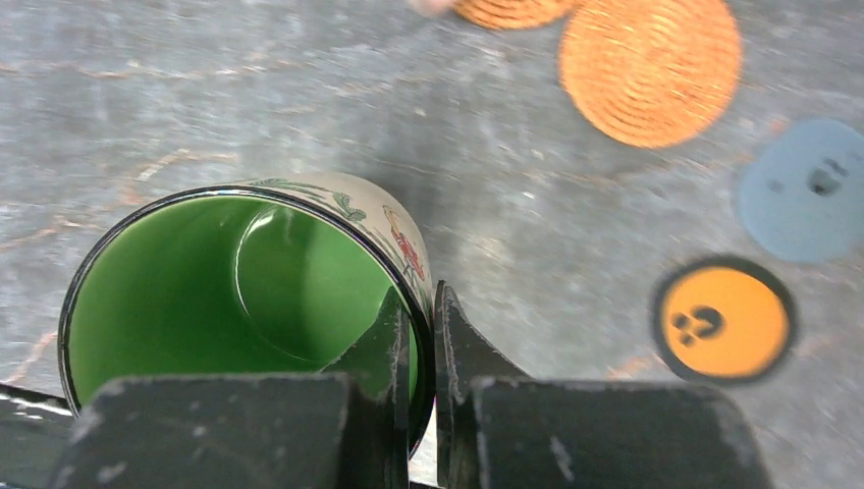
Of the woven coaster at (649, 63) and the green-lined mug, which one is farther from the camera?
I think the woven coaster.
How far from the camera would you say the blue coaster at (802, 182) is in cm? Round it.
About 26 cm.
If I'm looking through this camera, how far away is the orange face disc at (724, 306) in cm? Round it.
27 cm from the camera.
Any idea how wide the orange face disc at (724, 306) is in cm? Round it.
Close to 9 cm.
